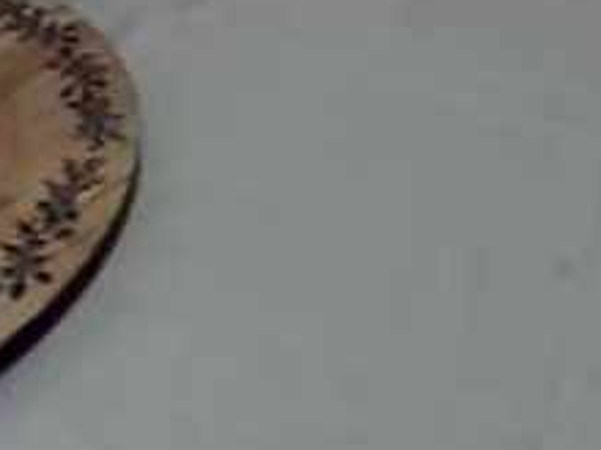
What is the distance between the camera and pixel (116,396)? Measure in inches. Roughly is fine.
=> Roughly 13 inches.
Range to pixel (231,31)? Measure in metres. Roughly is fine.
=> Roughly 0.49 metres.
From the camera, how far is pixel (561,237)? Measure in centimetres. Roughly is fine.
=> Close to 41 centimetres.
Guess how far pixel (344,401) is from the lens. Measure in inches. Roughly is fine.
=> Roughly 13 inches from the viewpoint.
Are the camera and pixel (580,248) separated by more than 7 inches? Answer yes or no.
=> yes
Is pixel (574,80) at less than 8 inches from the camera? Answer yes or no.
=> no
